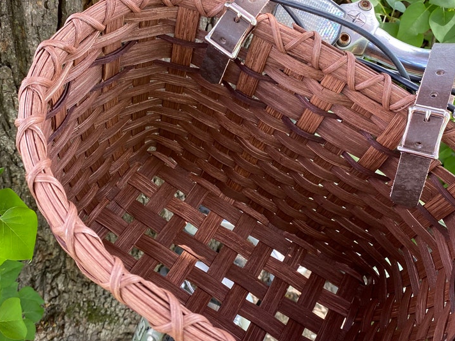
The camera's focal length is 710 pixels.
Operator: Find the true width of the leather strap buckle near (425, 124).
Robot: Approx. 2.8 cm
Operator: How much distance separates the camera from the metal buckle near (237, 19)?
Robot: Approx. 55.6 cm
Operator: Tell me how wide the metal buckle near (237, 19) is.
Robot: Approx. 2.5 cm
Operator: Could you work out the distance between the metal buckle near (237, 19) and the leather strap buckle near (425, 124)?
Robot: Approx. 16.5 cm
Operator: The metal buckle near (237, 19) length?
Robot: Approx. 3.8 cm
